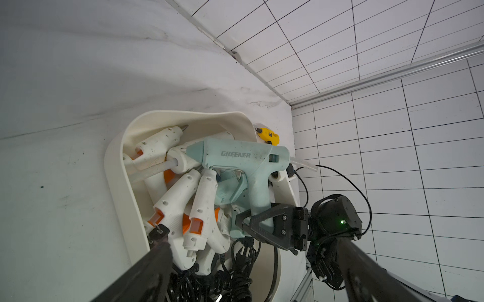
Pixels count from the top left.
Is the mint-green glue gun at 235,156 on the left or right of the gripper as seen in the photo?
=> Left
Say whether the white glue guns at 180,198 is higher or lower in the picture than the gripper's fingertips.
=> Higher
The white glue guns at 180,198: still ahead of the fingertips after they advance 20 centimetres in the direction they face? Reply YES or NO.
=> NO
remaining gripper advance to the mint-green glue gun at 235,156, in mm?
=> 130 millimetres
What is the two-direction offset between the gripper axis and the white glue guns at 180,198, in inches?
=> Left 3.6 inches, down 2.8 inches
